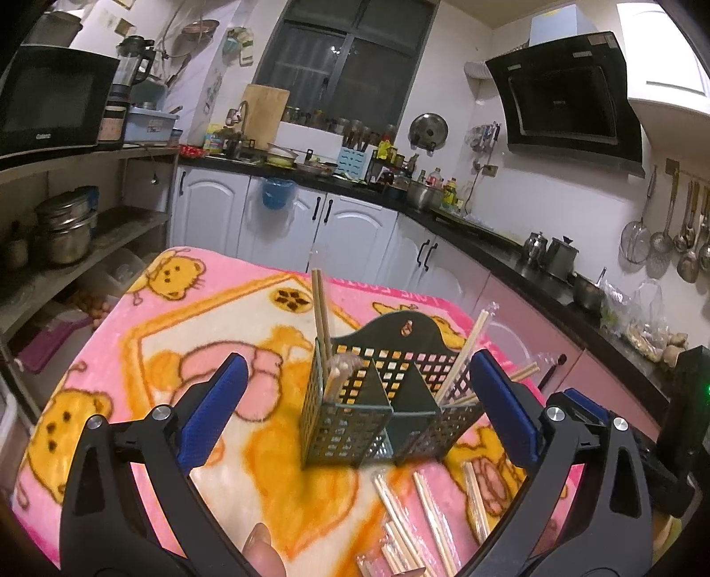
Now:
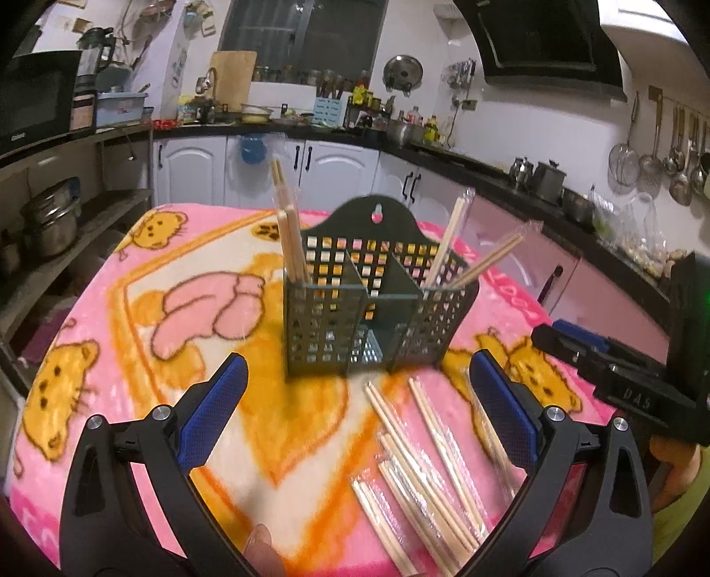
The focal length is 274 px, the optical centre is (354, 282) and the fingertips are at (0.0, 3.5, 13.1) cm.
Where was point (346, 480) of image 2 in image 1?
[352, 559]
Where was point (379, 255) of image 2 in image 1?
[401, 364]
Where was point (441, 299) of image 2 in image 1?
[454, 413]
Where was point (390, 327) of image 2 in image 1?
[404, 431]
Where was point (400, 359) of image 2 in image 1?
[409, 455]
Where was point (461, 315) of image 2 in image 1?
[469, 423]
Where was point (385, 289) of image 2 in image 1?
[402, 391]
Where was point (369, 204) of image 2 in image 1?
[400, 319]
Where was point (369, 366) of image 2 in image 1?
[380, 460]
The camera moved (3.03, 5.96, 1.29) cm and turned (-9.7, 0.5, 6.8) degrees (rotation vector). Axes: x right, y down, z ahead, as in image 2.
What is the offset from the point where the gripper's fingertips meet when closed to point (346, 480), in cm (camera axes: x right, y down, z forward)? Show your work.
Match in image 1: (352, 559)
Lens distortion: too large to triangulate
Depth ≈ 17.2 cm
Right of the camera ≈ -0.6 cm
Down from the camera ≈ 15.3 cm
From the fingertips = (right, down, depth) − fingertips = (-0.6, 15.3, 17.2) − (0.0, 3.5, 13.1) = (-0.6, 11.8, 4.1) cm
Between the fingers? no
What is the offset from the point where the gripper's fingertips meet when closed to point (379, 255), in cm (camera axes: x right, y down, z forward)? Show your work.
Match in image 1: (401, 364)
Lens distortion: small
Corrected for the turn = (401, 364) rotated by (9.7, -0.5, -6.8) degrees = (403, 310)
Disparity in y = 310 − 255 = 55 px
Pixels from centre = 310 − 282 = 28 px
Depth = (focal length × move down − pixels from centre × move ahead) ÷ disparity = (274 × 5.96 − 28 × 1.29) ÷ 55 = (1633.04 − 36.12) ÷ 55 = 1596.92 ÷ 55 = 29.0 cm
Right of the camera = (x − centre x) × depth ÷ focal length = (379 − 354) × 29.0 ÷ 274 = 2.6 cm
Down from the camera = (y − centre y) × depth ÷ focal length = (255 − 282) × 29.0 ÷ 274 = -2.9 cm
From the fingertips = (right, down, depth) − fingertips = (2.6, -2.9, 29.0) − (0.0, 3.5, 13.1) = (2.6, -6.4, 15.9) cm
Between the fingers? no
